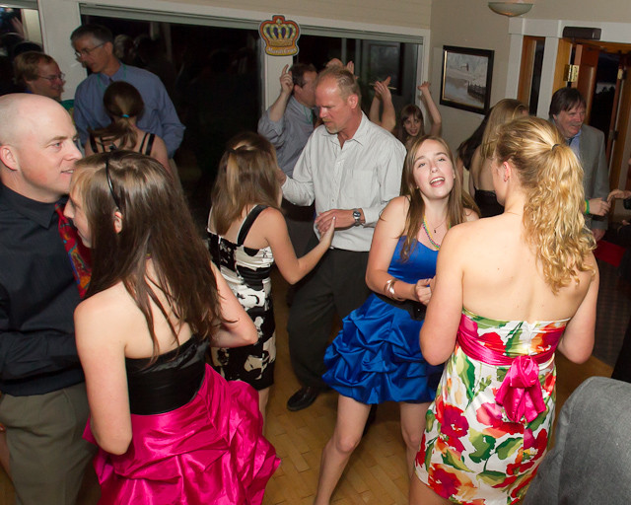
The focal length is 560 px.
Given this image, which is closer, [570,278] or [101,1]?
[570,278]

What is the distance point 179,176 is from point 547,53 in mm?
3416

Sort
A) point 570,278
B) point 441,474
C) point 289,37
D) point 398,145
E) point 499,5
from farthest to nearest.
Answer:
point 289,37 → point 499,5 → point 398,145 → point 441,474 → point 570,278

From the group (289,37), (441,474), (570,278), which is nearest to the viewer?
(570,278)

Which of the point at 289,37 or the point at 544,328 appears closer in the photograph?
the point at 544,328

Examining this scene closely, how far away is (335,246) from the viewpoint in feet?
9.79

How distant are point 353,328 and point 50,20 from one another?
3650 mm

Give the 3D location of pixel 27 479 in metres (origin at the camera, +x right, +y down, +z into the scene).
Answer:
(-0.89, 0.70, 1.74)

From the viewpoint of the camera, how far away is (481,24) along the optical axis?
518cm

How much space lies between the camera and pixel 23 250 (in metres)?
1.64

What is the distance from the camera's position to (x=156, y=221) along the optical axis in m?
1.43

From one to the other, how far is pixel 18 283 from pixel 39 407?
392 millimetres

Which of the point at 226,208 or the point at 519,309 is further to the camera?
the point at 226,208

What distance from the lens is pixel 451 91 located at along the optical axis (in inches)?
223

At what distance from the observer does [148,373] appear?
1479 mm

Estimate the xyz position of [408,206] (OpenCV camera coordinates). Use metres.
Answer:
(0.36, -0.18, 2.19)

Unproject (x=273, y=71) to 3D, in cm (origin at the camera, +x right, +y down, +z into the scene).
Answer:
(-39, -169, 525)

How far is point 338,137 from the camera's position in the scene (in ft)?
10.0

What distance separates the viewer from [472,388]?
172cm

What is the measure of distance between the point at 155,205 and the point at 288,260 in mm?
1061

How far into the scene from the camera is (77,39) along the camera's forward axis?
401cm

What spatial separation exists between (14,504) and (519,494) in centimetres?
216

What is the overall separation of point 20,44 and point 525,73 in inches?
162
